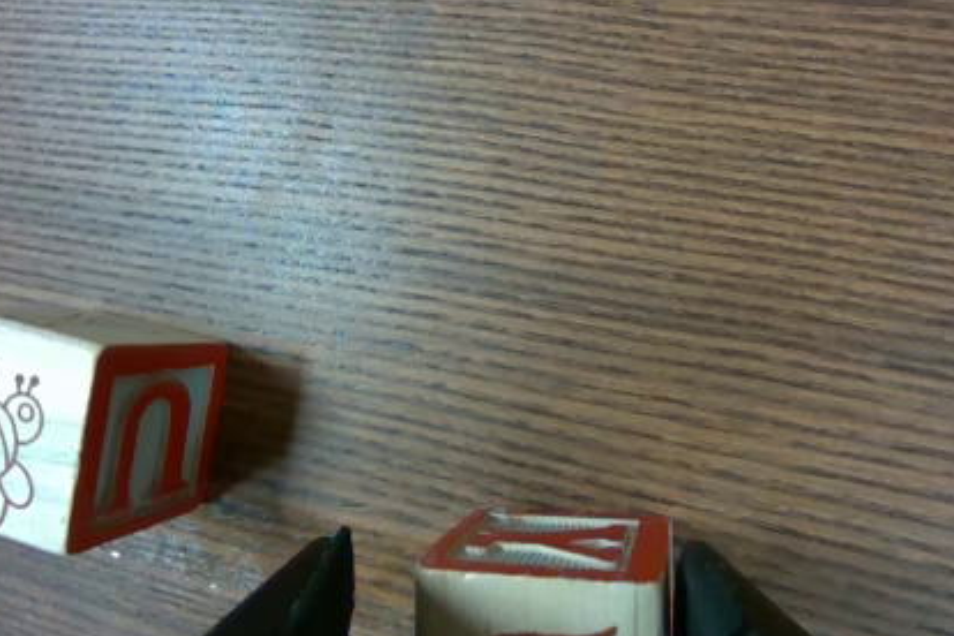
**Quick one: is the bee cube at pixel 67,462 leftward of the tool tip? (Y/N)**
Y

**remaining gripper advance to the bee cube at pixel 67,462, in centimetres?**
around 1.0 cm

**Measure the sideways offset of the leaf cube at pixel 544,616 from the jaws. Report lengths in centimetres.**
right 0.4 cm

